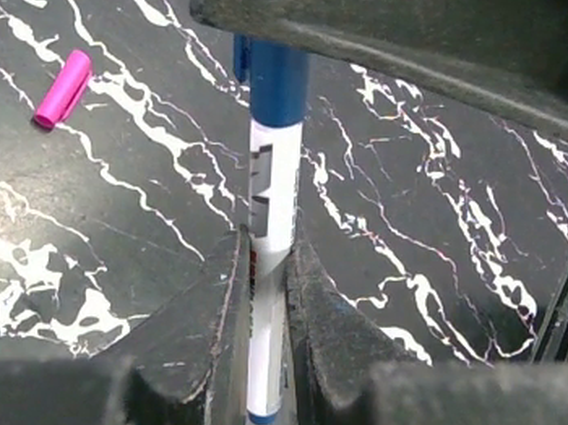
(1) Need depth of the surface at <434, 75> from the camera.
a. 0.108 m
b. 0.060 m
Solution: a. 0.108 m
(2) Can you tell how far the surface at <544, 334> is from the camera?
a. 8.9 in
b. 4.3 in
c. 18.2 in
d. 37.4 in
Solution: c. 18.2 in
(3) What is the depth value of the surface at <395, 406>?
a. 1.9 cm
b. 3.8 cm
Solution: b. 3.8 cm
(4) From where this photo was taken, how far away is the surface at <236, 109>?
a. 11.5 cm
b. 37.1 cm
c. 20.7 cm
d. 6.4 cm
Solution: b. 37.1 cm
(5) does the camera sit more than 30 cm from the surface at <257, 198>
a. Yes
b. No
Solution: b. No
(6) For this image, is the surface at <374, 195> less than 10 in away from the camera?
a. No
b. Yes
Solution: a. No
